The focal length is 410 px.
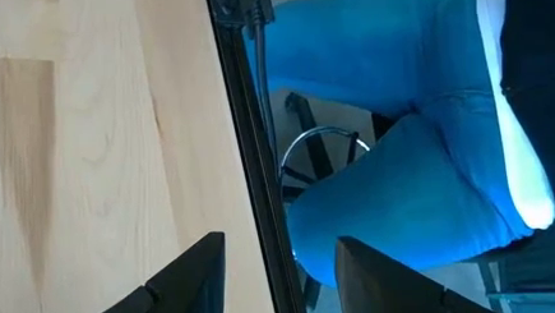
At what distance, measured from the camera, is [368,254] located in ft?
0.30

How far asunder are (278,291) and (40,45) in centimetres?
19.6

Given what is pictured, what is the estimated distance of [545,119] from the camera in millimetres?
398

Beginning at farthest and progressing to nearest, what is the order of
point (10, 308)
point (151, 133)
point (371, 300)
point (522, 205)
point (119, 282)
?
point (522, 205) → point (151, 133) → point (119, 282) → point (10, 308) → point (371, 300)

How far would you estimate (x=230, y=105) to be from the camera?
27.5 centimetres

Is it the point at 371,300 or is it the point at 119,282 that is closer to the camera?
the point at 371,300

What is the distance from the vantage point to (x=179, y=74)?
10.24 inches

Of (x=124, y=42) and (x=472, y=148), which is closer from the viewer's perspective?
(x=124, y=42)

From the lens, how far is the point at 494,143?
42.5cm

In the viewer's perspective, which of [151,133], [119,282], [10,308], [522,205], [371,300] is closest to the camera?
[371,300]

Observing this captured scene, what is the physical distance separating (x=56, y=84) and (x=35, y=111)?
0.02 meters

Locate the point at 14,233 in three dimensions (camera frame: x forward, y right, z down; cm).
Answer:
(18.2, -12.4, 3.6)

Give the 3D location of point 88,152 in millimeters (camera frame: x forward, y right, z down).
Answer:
(213, -101, -2)

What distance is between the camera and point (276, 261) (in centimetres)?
25.7

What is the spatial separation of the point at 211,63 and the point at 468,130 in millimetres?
293

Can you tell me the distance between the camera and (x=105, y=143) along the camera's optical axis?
8.66 inches

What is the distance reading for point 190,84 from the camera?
0.26 meters

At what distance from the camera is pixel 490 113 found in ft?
1.41

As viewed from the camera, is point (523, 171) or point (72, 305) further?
point (523, 171)

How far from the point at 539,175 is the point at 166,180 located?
35.2 centimetres

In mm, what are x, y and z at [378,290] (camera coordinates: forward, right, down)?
(79, 19, 26)

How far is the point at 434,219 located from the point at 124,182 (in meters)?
0.34

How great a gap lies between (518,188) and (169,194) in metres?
0.34
